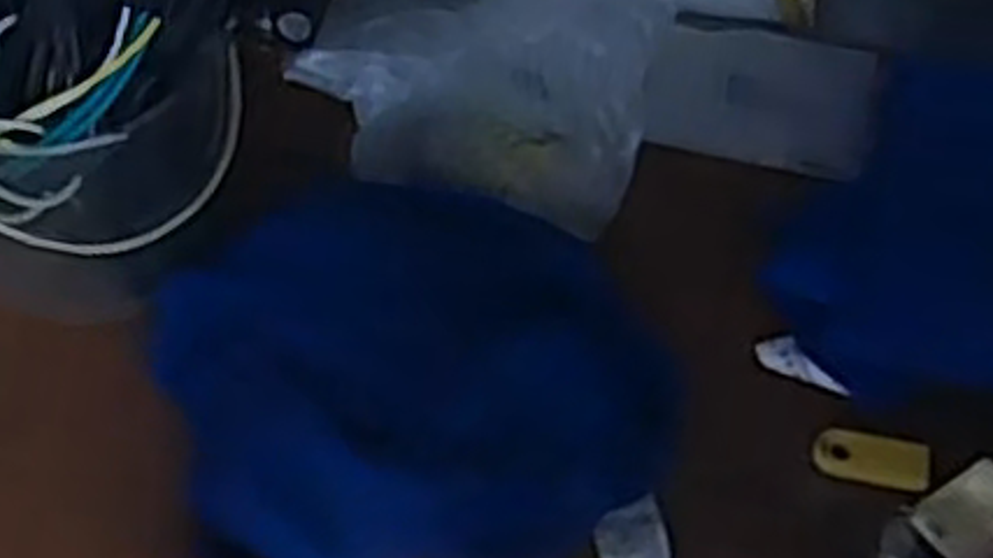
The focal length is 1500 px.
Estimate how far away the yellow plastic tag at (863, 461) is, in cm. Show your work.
Opposite edges: (811, 449), (931, 471)
True span ≈ 4.5 cm
Apparent span = √((931 - 811)² + (471 - 449)²) = 122 px
Depth = focal length × true span / apparent span = 1500 × 4.5 / 122 = 55.3 cm
